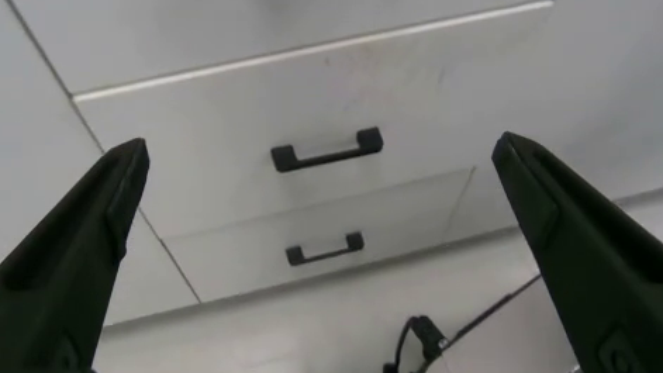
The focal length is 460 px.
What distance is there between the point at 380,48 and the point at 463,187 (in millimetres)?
312

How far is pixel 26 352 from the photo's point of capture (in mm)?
65

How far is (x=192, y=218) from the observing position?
19.04 inches

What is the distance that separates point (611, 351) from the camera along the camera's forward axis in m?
0.091

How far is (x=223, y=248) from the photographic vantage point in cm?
55.9

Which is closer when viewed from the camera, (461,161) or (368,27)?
(368,27)

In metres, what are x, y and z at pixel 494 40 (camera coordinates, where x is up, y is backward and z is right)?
(0.126, -0.405, 0.139)

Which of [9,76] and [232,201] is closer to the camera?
[9,76]

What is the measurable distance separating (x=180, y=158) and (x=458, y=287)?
61.0 cm

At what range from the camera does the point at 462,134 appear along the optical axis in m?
0.513

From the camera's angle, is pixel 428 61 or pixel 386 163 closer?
pixel 428 61

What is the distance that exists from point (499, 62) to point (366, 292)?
1.666 ft

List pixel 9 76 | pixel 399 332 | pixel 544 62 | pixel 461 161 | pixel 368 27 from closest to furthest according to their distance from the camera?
1. pixel 9 76
2. pixel 368 27
3. pixel 544 62
4. pixel 461 161
5. pixel 399 332

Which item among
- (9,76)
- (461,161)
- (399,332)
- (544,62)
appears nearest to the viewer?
(9,76)

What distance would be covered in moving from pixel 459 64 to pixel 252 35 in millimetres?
194

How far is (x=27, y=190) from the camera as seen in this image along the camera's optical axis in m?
0.371

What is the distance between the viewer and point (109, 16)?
0.891 feet

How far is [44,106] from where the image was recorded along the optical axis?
1.011ft

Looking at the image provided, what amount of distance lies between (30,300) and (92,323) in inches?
0.74

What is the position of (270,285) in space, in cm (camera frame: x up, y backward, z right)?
(-15.2, -70.0, -9.6)

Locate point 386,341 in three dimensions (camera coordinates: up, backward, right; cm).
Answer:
(-26.6, -80.0, 9.1)

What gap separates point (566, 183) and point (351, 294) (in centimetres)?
73.9

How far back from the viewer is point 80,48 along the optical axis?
28.3 centimetres
